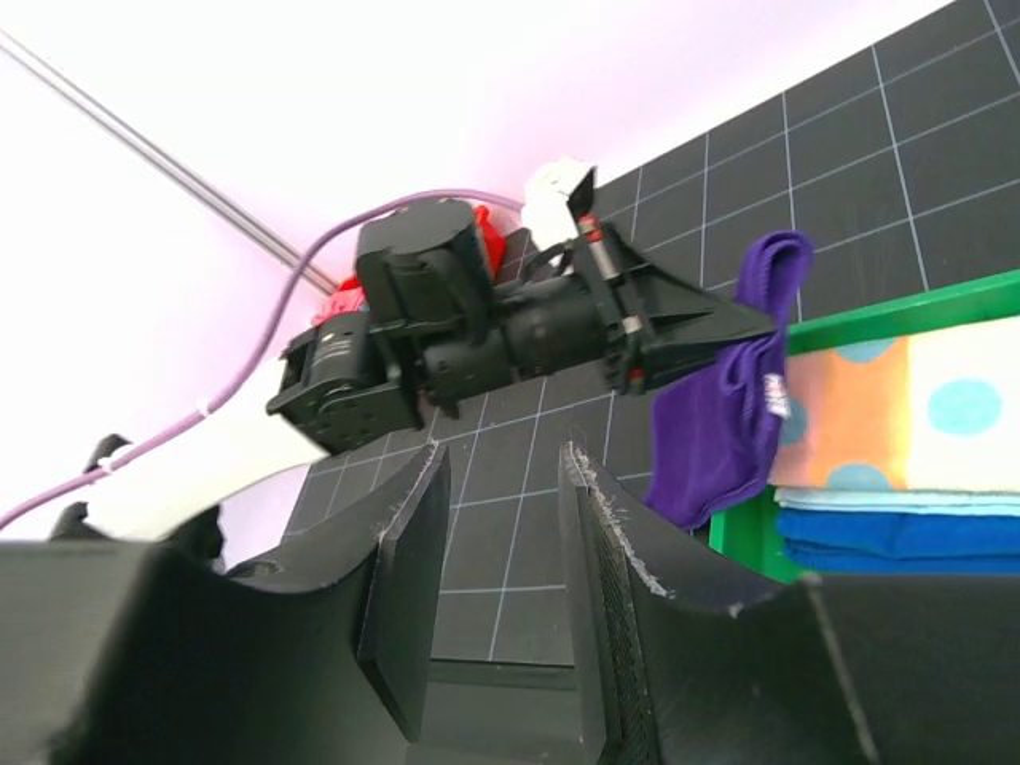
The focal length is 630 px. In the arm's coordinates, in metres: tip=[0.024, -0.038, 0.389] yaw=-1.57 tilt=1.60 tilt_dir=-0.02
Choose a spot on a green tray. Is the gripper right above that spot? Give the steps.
Green tray: at (741, 533)
Where the gripper would land: (932, 747)
Offset right in the image ≈ -0.064 m
Offset up in the image ≈ 0.145 m
Image right, in the arm's axes = (cos(yaw), sin(yaw)) = (cos(-1.57), sin(-1.57)) = (0.001, -1.000)
Image up, in the arm's axes = (-sin(yaw), cos(yaw)) = (1.000, 0.001)
Move = offset right × image right + offset up × image up = -0.064 × (0.001, -1.000) + 0.145 × (1.000, 0.001) = (0.145, 0.064) m
New position = tip + move = (0.024, -0.038) + (0.145, 0.064) = (0.169, 0.026) m
Distance to move = √(0.145² + 0.064²) = 0.158 m
Lined up (within 0.02 m)? 0.158 ≥ 0.02, so no
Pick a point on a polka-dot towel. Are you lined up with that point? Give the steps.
Polka-dot towel: at (915, 413)
Where the gripper would land: (932, 747)
Offset right in the image ≈ 0.077 m (measured parallel to the ground, though from here the point appears left of the landing spot)
Offset up in the image ≈ 0.188 m
Image right, in the arm's axes = (cos(yaw), sin(yaw)) = (cos(-1.57), sin(-1.57)) = (0.001, -1.000)
Image up, in the arm's axes = (-sin(yaw), cos(yaw)) = (1.000, 0.001)
Move = offset right × image right + offset up × image up = 0.077 × (0.001, -1.000) + 0.188 × (1.000, 0.001) = (0.188, -0.077) m
New position = tip + move = (0.024, -0.038) + (0.188, -0.077) = (0.212, -0.115) m
Distance to move = √(0.188² + (-0.077)²) = 0.203 m
Lined up (within 0.02 m)? 0.203 ≥ 0.02, so no
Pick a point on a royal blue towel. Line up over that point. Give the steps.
Royal blue towel: at (826, 541)
Where the gripper would land: (932, 747)
Offset right in the image ≈ -0.010 m
Offset up in the image ≈ 0.124 m
Image right, in the arm's axes = (cos(yaw), sin(yaw)) = (cos(-1.57), sin(-1.57)) = (0.001, -1.000)
Image up, in the arm's axes = (-sin(yaw), cos(yaw)) = (1.000, 0.001)
Move = offset right × image right + offset up × image up = -0.010 × (0.001, -1.000) + 0.124 × (1.000, 0.001) = (0.124, 0.010) m
New position = tip + move = (0.024, -0.038) + (0.124, 0.010) = (0.148, -0.028) m
Distance to move = √(0.124² + 0.010²) = 0.124 m
Lined up already (within 0.02 m)? 0.124 ≥ 0.02, so no
